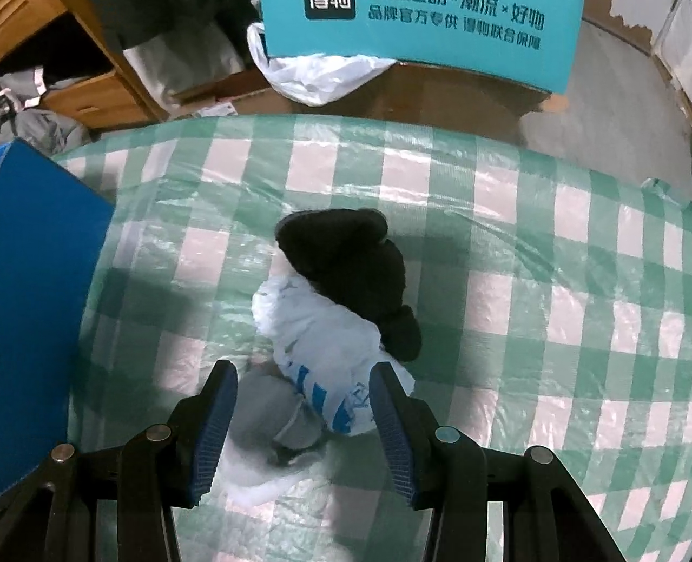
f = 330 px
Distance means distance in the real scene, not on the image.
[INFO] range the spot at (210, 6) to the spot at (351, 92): 9.2 inches
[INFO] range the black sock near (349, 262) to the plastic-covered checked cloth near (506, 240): 4.1 inches
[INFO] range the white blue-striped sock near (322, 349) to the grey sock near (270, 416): 1.5 inches
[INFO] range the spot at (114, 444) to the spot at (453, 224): 10.3 inches
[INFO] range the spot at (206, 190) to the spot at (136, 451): 7.2 inches
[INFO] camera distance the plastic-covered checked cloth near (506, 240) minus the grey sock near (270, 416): 2.2 inches
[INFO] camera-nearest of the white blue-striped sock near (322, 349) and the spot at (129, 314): the white blue-striped sock near (322, 349)
